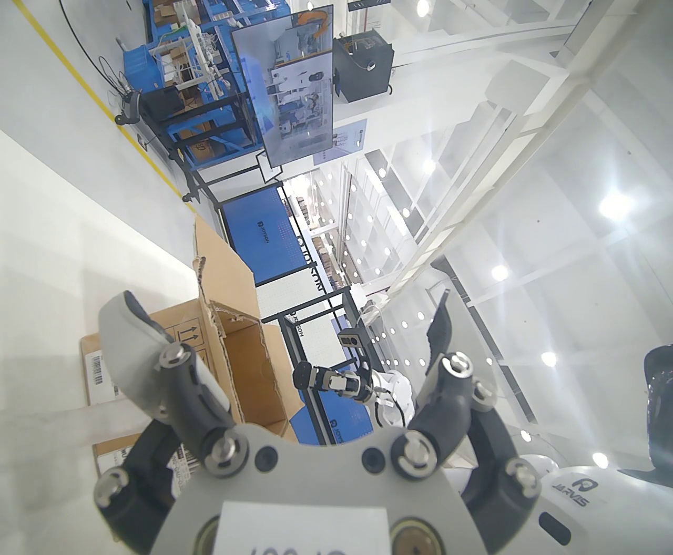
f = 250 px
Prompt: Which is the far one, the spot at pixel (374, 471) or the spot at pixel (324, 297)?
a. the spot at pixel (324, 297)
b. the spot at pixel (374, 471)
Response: a

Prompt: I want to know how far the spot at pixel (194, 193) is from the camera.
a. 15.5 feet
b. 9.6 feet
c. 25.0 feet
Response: b

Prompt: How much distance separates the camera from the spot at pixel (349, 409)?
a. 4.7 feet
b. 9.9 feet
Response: b

